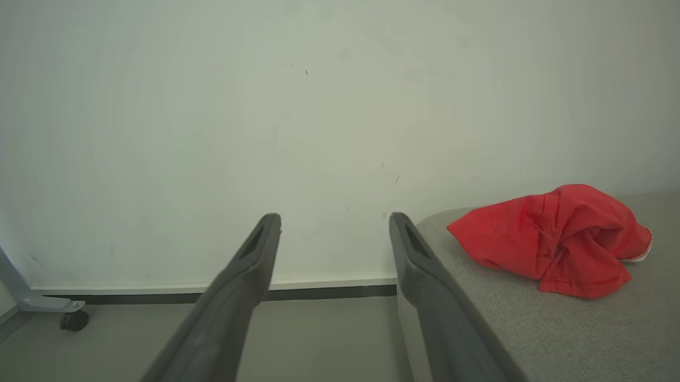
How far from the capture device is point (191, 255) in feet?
2.347

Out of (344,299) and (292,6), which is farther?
(344,299)

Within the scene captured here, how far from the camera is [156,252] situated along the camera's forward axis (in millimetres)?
717

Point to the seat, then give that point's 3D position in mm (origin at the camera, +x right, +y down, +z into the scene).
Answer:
(601,338), at (240, 134, 220)

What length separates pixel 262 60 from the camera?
0.553 metres

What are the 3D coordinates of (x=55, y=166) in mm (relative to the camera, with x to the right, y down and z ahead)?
(-690, -63, 643)

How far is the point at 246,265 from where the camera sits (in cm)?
8.4

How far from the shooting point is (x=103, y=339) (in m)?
0.663

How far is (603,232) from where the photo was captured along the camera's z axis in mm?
257

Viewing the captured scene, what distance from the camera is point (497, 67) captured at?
533mm

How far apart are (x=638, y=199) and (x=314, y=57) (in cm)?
63.0

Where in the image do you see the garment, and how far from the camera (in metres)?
[551,240], 0.273 metres

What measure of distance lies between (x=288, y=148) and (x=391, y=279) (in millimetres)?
426

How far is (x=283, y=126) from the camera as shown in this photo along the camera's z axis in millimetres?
593

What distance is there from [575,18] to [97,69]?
0.948 metres

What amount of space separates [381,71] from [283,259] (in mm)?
501

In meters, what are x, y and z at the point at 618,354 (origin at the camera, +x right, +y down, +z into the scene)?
(0.241, 0.141, 0.204)

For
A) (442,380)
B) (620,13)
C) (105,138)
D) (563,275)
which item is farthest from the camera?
(105,138)

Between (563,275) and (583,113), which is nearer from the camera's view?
(563,275)
